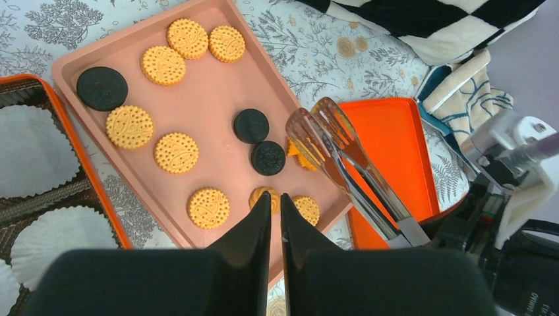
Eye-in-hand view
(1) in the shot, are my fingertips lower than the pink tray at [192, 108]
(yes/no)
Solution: Yes
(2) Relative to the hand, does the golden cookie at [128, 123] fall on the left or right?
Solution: left
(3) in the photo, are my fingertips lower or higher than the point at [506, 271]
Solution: Higher
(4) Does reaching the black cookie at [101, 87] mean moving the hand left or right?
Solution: left
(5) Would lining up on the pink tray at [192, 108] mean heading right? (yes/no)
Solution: No
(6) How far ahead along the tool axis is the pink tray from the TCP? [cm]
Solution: 19.0
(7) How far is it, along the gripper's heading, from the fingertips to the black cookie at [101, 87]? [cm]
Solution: 16.5
